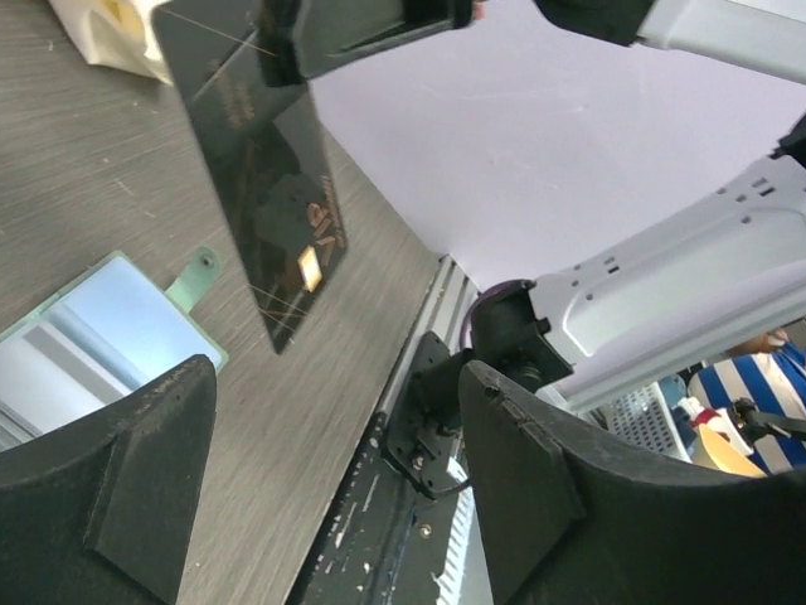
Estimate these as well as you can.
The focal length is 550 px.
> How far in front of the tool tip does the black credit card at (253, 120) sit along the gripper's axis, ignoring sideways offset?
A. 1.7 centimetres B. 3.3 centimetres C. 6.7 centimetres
B
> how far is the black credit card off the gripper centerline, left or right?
Left: 1.9 centimetres
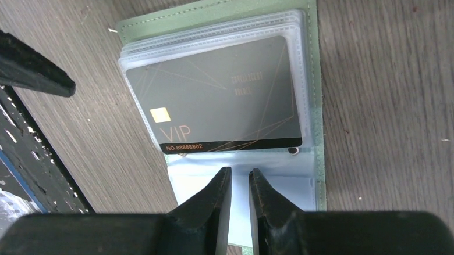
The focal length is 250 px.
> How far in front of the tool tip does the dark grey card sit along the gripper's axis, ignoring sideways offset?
1.6 centimetres
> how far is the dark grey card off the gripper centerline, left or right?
Left: 1.1 centimetres
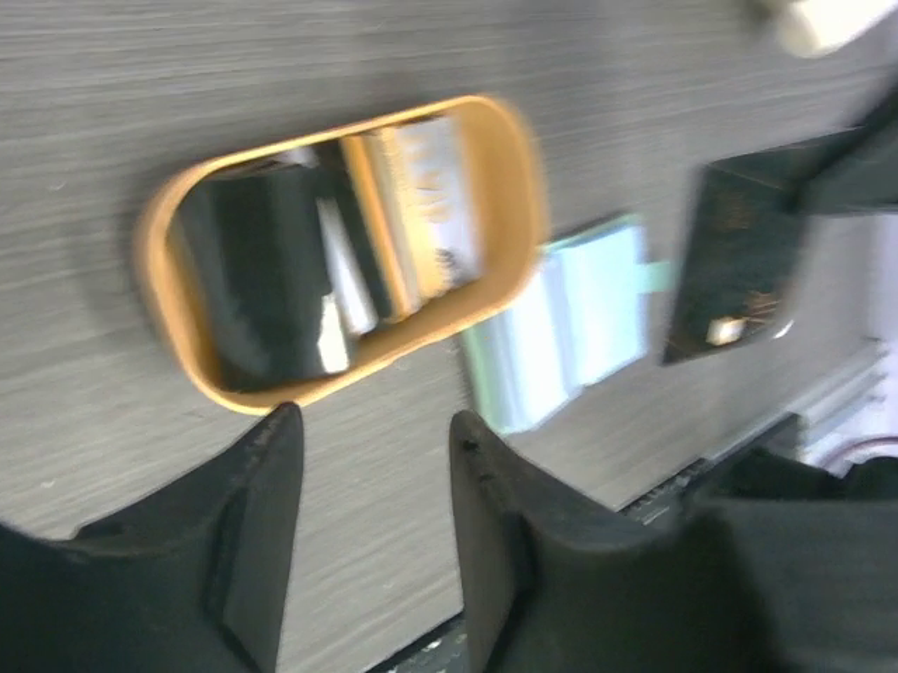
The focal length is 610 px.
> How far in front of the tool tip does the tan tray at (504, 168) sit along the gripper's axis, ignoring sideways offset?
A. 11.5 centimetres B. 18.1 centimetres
B
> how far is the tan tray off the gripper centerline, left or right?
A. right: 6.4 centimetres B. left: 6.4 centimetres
A
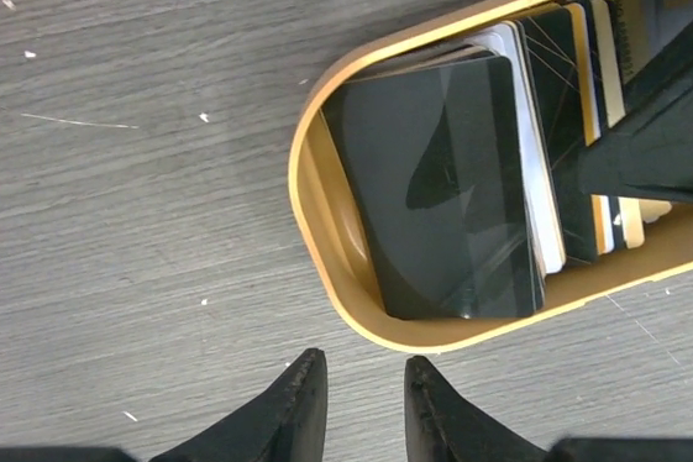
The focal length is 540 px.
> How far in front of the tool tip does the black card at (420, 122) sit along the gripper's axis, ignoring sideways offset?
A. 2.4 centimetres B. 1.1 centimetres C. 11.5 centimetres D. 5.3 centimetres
D
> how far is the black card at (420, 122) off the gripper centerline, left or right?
Right: 1.6 centimetres
